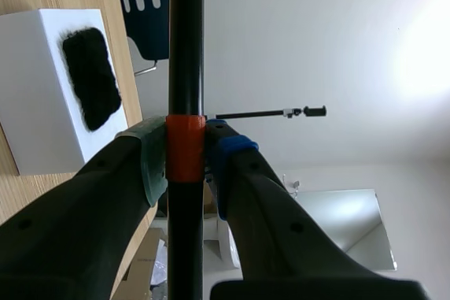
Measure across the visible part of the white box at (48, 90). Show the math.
True size ≈ 15.1 cm
Edge pixels: (30, 11), (68, 171)
Apparent size = √((68 − 30)² + (171 − 11)²) = 164 px
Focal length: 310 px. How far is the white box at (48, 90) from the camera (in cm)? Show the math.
Depth = focal length × true size / apparent size = 310 × 15.1 / 164 = 28.5 cm
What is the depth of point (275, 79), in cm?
184.1
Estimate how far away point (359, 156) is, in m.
2.516
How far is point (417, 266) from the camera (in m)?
2.236
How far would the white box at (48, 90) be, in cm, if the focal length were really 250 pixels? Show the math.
Depth = focal length × true size / apparent size = 250 × 15.1 / 164 = 23.0 cm
